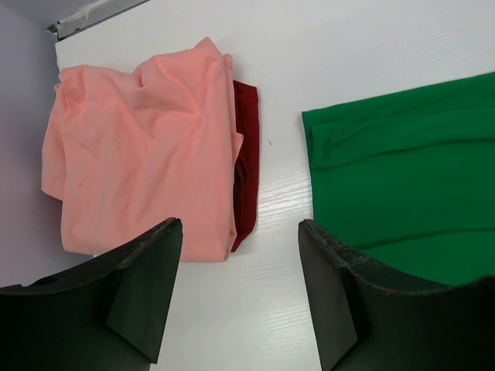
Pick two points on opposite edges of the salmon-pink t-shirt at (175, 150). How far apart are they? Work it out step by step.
Real span ≈ 27.7 cm
Edges: (42, 150), (258, 150)
Apparent span = 258 - 42 = 216 px
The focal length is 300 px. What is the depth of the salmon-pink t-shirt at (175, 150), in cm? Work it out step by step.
Depth = focal length · real span / apparent span = 300 · 27.7 / 216 = 38.5 cm
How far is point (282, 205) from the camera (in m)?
0.358
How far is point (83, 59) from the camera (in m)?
0.439
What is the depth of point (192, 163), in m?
0.330
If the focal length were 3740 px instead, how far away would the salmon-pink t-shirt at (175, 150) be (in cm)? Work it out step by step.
Depth = focal length · real span / apparent span = 3740 · 27.7 / 216 = 479.6 cm
